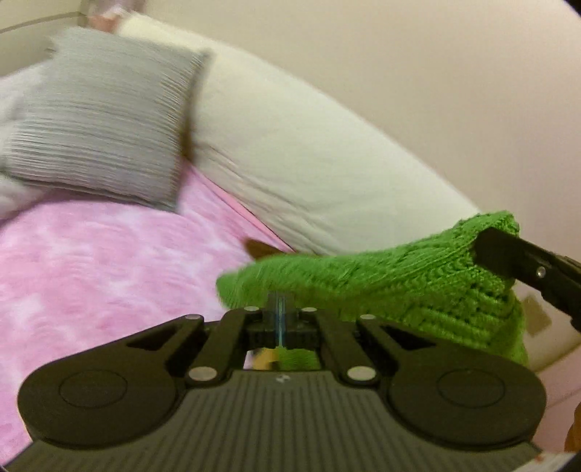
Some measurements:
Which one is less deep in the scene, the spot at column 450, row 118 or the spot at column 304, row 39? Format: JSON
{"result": "spot at column 450, row 118"}
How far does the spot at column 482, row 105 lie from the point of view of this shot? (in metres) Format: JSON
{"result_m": 0.411}
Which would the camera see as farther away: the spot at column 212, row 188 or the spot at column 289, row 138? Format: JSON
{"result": "spot at column 212, row 188"}
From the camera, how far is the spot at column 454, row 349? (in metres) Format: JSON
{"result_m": 0.063}
